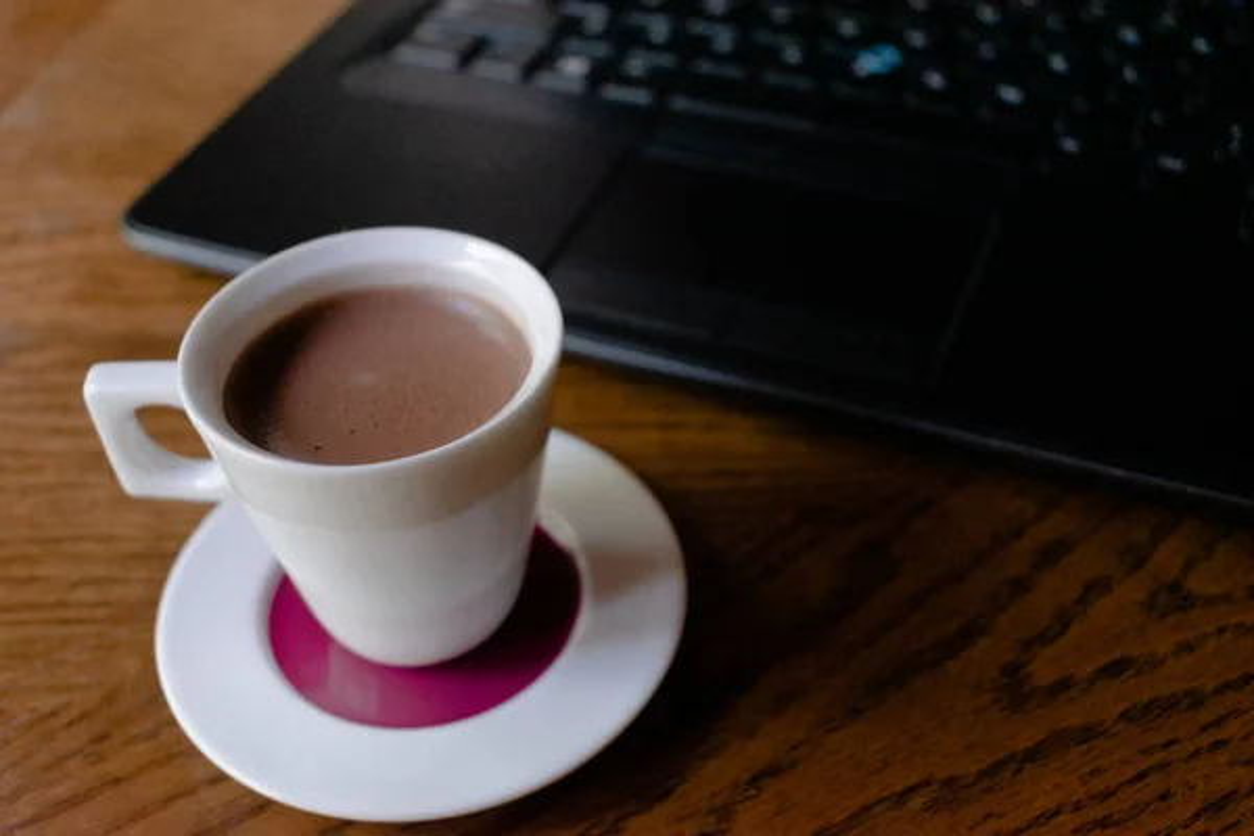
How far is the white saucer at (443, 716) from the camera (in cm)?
35.1
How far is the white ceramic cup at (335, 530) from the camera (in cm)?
34.4
